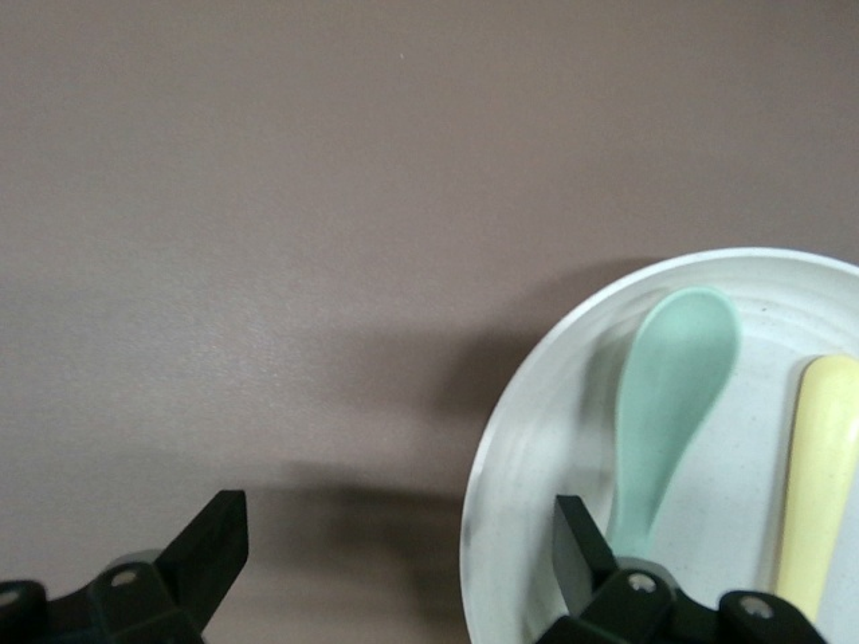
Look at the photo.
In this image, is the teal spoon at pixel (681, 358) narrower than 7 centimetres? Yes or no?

Yes

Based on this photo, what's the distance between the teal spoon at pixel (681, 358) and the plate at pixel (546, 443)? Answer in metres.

~0.057 metres

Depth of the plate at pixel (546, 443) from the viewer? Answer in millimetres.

~189 millimetres

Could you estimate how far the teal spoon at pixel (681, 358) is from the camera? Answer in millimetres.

~185 millimetres

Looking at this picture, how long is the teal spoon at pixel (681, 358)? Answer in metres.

~0.083 metres

